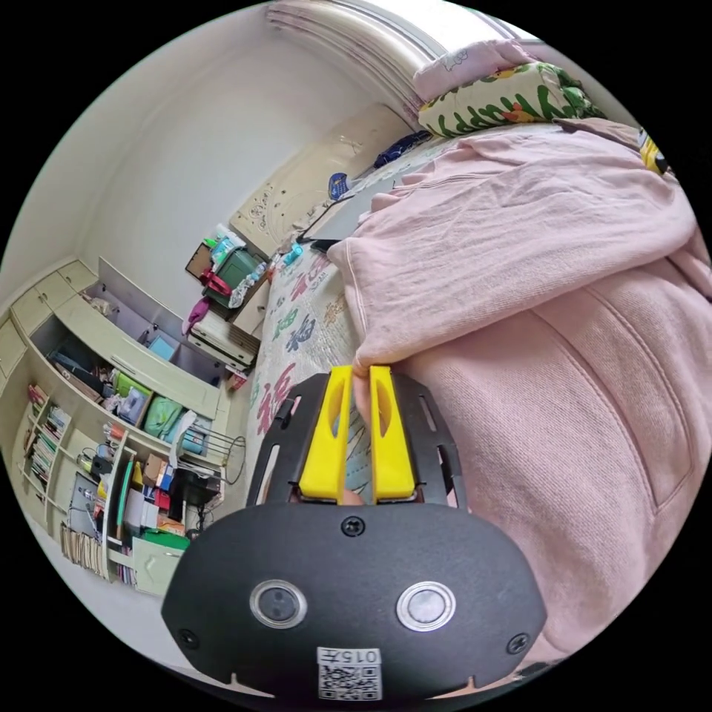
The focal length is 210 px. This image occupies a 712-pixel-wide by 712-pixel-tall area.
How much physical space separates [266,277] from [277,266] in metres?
0.23

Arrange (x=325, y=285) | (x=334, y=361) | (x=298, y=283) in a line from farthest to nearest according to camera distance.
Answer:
(x=298, y=283) → (x=325, y=285) → (x=334, y=361)

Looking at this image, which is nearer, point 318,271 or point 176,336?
point 318,271

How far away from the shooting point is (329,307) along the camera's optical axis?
456mm

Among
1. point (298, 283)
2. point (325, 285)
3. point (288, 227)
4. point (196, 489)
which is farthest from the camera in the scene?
point (288, 227)

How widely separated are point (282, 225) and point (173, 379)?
2.54 meters

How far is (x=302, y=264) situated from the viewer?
102.7 centimetres

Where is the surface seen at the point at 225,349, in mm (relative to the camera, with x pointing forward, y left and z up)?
(2450, 1793, 194)

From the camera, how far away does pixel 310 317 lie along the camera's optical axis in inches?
20.21

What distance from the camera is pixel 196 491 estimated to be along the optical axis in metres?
1.64

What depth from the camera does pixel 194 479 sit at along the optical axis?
1625 mm

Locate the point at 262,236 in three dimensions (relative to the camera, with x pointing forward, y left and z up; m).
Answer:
(2.244, 1.250, 1.649)

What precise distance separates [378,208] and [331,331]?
0.46m

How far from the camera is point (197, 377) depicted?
2800 millimetres

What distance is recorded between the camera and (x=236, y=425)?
7.609ft

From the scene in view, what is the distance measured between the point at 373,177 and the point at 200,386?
3.39m

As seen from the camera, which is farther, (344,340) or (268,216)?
(268,216)

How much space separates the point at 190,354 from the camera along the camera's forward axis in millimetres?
2856

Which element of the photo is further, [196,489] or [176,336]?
[176,336]

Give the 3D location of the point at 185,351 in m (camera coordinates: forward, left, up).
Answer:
(2.775, 2.925, 0.219)

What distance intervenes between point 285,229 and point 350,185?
3.276ft

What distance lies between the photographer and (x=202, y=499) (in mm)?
1713

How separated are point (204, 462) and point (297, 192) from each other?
11.316 ft
